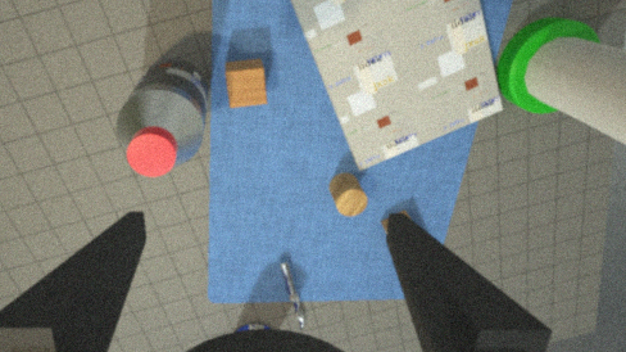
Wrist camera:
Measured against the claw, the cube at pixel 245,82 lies left.
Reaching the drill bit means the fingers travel 2.7 centimeters right, 23.0 centimeters down and 22.3 centimeters forward.
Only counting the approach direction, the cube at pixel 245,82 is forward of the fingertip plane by 18.3 centimeters.
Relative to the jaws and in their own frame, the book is 11.2 centimeters right, 6.9 centimeters up and 21.2 centimeters forward.
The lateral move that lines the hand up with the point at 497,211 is 26.3 centimeters right.
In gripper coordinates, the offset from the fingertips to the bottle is 6.8 centimeters left, 1.7 centimeters up and 10.3 centimeters forward.
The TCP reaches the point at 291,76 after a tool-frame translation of 2.3 centimeters right, 1.8 centimeters up and 22.0 centimeters forward.
